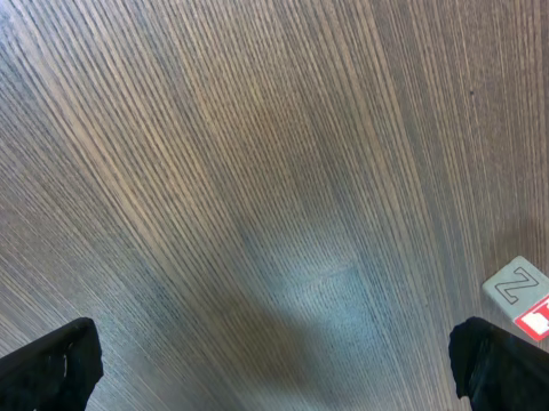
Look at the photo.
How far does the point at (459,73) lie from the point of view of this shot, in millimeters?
163 millimeters from the camera.
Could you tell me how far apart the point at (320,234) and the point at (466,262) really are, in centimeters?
Around 9.3 centimeters.
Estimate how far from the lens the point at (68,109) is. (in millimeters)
Approximately 153 millimeters.
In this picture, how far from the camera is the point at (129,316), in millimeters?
Depth: 207 millimeters.
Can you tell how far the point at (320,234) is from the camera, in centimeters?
19.5 centimeters or so.
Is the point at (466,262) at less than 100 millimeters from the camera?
no
